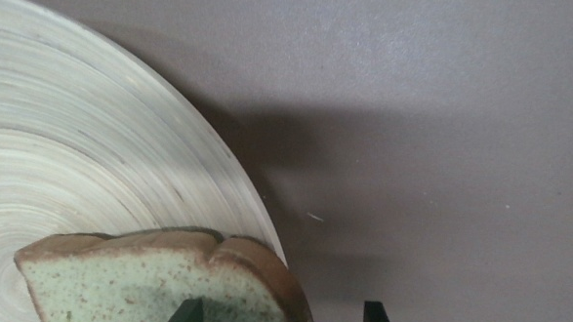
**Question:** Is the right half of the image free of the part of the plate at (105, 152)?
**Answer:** Yes

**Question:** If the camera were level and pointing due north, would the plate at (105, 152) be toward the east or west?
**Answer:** West

